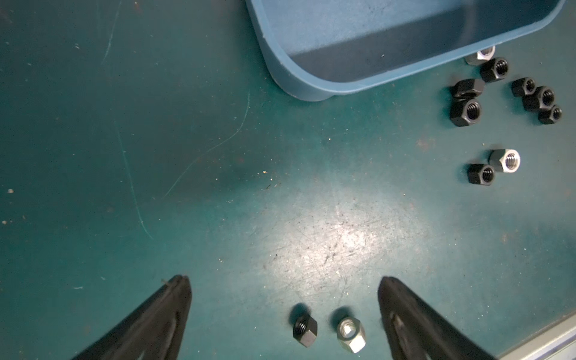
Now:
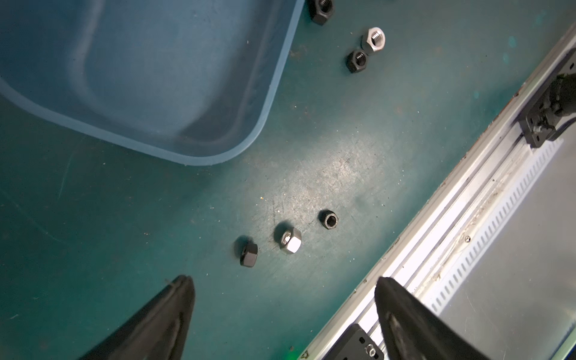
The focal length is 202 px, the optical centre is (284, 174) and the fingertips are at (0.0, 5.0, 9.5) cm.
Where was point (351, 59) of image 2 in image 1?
[478, 171]
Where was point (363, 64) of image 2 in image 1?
[489, 181]
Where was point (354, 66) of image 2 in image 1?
[479, 179]
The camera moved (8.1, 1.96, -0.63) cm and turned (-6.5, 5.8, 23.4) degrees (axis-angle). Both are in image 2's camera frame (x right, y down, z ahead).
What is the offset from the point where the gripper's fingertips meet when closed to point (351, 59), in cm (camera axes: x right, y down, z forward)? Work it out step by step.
In image 1: (478, 171)
Lens distortion: small
Corrected for the turn = (478, 171) rotated by (6.5, -5.8, -23.4) degrees = (427, 81)
Disparity in x = 427 - 351 = 76 px
Pixels from centre = 427 - 284 = 143 px
Depth = (focal length · move right - pixels from centre · move ahead) / disparity = (202 · 8.1 - 143 · (-0.63)) / 76 = (1636.2 - (-90.09)) / 76 = 1726.29 / 76 = 22.7 cm
Right of the camera ≈ 7.6 cm
Down from the camera ≈ -12.1 cm
Offset = (right, down, depth) - fingertips = (7.6, -12.1, 22.7) - (0.0, 5.0, 9.5) = (7.6, -17.1, 13.2) cm
If I closed now, would that point be between the fingertips? no
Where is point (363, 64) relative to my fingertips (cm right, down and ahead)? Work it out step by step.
In image 1: (489, 181)
Lens distortion: small
Corrected for the turn = (489, 181) rotated by (6.5, -5.8, -23.4) degrees = (439, 86)
Disparity in x = 439 - 363 = 76 px
Pixels from centre = 439 - 284 = 155 px
Depth = (focal length · move right - pixels from centre · move ahead) / disparity = (202 · 8.1 - 155 · (-0.63)) / 76 = (1636.2 - (-97.65)) / 76 = 1733.85 / 76 = 22.8 cm
Right of the camera ≈ 9.0 cm
Down from the camera ≈ -11.6 cm
Offset = (right, down, depth) - fingertips = (9.0, -11.6, 22.8) - (0.0, 5.0, 9.5) = (9.0, -16.6, 13.3) cm
If I closed now, would that point be between the fingertips? no
